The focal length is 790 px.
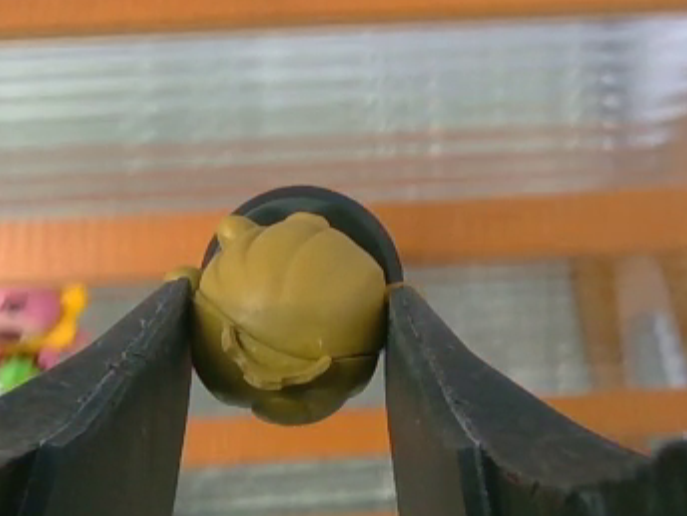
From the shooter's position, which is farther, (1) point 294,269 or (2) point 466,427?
(1) point 294,269

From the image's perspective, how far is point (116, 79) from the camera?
0.871 ft

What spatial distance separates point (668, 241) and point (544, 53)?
3.93 inches

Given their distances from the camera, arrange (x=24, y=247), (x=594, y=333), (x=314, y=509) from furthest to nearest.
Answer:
(x=594, y=333), (x=314, y=509), (x=24, y=247)

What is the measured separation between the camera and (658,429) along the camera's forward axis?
35.0 centimetres

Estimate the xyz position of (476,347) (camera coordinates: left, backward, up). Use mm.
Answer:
(-86, -521, -57)

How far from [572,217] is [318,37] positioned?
0.10m

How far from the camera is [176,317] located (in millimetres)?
125

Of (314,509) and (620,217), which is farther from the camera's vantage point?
(314,509)

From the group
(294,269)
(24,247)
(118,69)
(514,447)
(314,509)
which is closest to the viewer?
(514,447)

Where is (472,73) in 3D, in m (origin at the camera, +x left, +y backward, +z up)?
(-0.047, -0.286, 0.068)

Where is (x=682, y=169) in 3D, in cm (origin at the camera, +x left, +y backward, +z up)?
(-13.6, -31.8, 3.6)

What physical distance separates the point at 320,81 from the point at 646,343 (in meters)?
0.30

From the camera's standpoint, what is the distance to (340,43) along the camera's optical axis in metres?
0.26

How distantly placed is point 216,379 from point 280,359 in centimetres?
1.5

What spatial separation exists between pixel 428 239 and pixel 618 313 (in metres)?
0.29

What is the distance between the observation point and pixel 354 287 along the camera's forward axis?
0.13 meters

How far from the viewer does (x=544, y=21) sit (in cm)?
26.4

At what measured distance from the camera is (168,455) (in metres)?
0.12

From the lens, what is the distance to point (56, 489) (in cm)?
7.0

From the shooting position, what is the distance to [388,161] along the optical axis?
268 mm

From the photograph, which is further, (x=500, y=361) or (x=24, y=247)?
(x=500, y=361)
